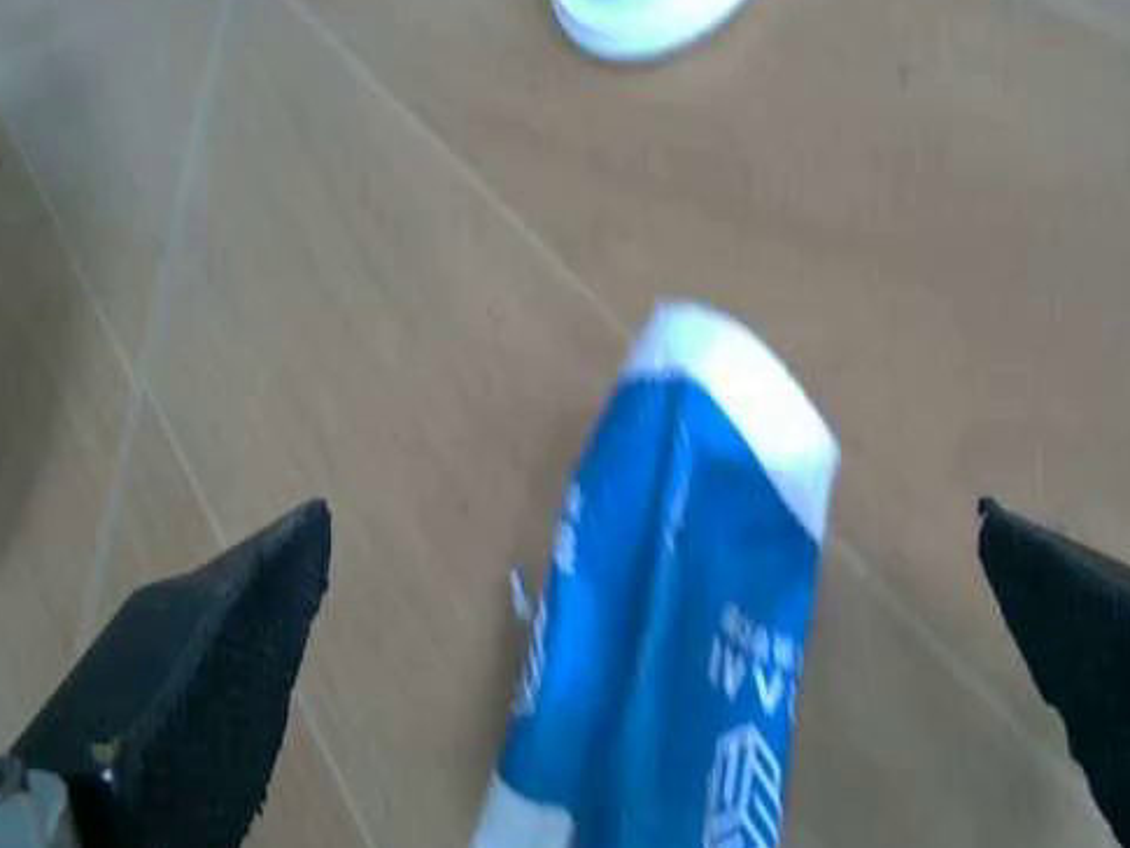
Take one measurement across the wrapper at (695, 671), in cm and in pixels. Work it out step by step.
True size ~ 6.8 cm
Edge pixels: (528, 647), (798, 686)
Size in the image = sqrt((798 - 528)**2 + (686 - 647)**2) = 273 px
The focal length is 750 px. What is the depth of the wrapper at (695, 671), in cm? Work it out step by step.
Distance = focal length * true size / size in the image = 750 * 6.8 / 273 = 18.7 cm
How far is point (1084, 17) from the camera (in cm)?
23.0
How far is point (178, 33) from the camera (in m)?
0.422
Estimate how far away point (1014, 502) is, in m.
0.199
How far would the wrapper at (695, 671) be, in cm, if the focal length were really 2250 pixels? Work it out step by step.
Distance = focal length * true size / size in the image = 2250 * 6.8 / 273 = 56.0 cm
